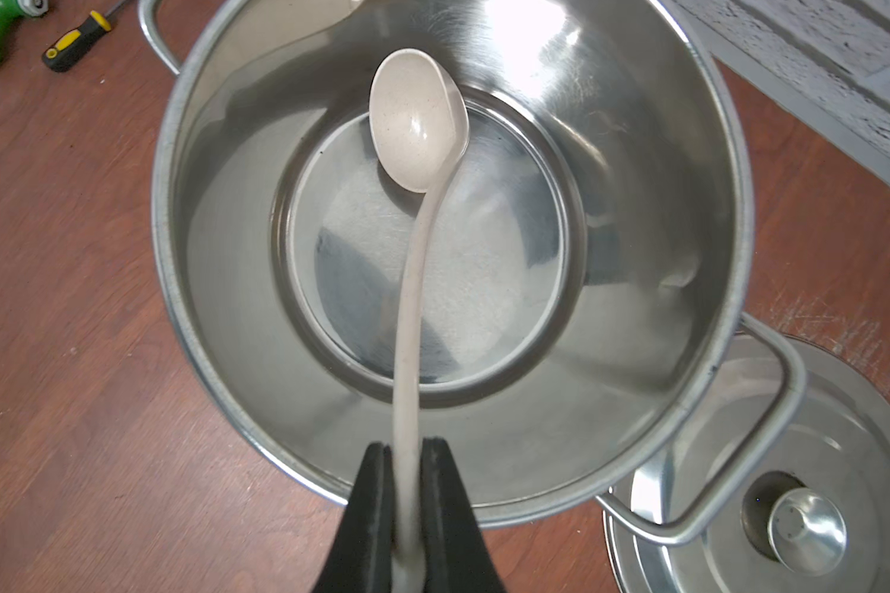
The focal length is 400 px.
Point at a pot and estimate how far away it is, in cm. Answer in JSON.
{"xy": [591, 256], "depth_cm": 30.5}
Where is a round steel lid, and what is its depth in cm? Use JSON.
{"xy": [828, 525], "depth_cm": 29.2}
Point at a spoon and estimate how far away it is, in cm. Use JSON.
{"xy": [417, 110], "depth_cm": 25.9}
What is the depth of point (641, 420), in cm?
17.4
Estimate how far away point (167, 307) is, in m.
0.164
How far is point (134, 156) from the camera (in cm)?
34.3
